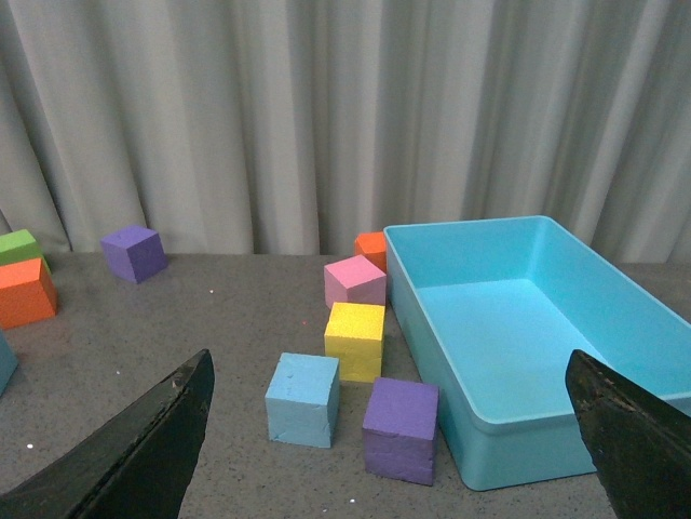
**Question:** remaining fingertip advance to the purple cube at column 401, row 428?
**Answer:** around 0.155 m

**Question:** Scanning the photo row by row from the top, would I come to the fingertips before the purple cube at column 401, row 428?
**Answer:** yes

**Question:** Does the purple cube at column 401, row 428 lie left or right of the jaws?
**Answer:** right

